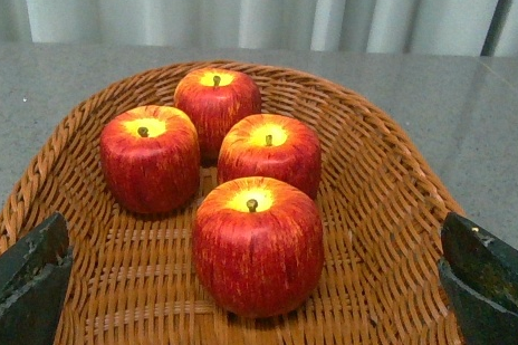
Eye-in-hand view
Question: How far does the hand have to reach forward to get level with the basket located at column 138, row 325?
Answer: 3.0 inches

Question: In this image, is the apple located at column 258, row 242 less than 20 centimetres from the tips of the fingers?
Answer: yes

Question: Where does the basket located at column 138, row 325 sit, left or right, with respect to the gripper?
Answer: left

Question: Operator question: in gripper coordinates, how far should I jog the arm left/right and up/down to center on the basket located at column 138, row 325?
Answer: left: 1.8 inches; down: 5.6 inches

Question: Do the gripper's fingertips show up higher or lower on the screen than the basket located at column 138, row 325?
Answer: higher

